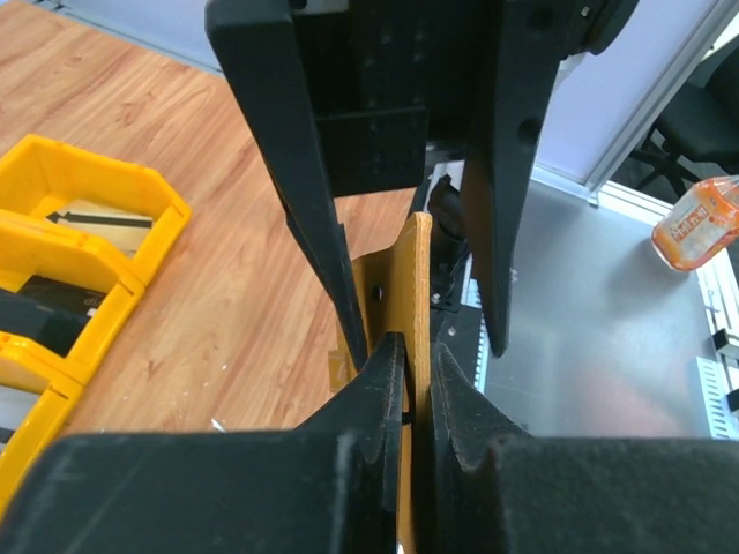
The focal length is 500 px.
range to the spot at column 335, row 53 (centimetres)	15.0
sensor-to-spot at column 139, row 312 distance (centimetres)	57.6
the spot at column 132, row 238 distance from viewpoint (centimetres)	61.4
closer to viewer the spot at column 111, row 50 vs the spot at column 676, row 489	spot at column 676, row 489
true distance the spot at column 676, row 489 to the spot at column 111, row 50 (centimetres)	98.5
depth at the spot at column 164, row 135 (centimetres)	74.8
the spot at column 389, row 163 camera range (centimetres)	19.1
